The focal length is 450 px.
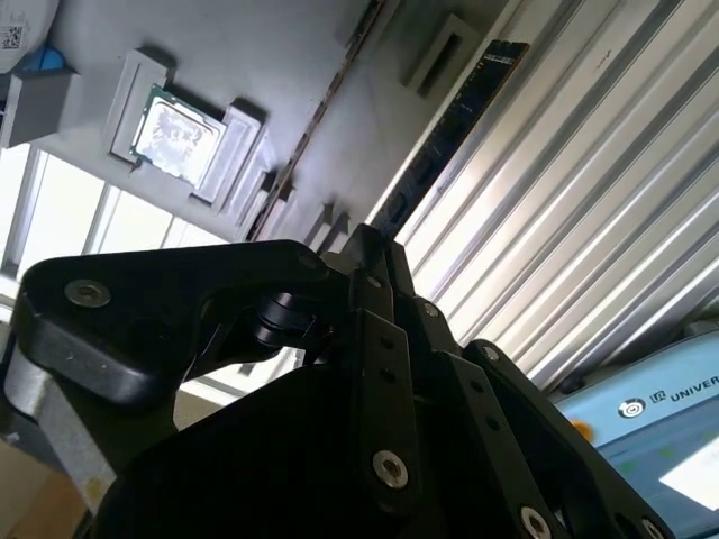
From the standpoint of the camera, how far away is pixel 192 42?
0.665 ft

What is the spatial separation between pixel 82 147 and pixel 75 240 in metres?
0.063

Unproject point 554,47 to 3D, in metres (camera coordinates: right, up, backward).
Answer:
(0.096, 0.109, -0.216)

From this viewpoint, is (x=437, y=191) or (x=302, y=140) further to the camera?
(x=437, y=191)

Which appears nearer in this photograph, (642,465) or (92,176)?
(92,176)

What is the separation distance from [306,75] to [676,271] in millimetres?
255

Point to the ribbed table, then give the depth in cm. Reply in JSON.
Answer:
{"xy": [584, 201], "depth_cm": 25.5}

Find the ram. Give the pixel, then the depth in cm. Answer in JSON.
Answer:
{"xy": [449, 129], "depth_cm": 14.4}

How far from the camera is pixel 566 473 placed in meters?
0.086

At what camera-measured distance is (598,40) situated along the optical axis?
0.215 metres

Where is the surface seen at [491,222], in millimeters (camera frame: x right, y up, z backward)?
(78, 27, -261)

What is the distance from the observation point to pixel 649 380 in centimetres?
28.1

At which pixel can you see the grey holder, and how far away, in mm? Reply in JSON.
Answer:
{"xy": [270, 69], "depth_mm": 209}

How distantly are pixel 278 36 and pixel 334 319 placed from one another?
0.155 m

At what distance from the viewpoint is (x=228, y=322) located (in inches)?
3.76

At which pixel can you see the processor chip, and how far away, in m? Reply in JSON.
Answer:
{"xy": [175, 129], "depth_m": 0.212}

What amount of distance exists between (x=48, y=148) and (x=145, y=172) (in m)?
0.050

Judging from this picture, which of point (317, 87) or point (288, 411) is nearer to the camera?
point (288, 411)

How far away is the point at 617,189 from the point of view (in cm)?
25.2

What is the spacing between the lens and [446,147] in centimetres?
14.2

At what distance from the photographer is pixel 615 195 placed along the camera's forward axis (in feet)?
0.834
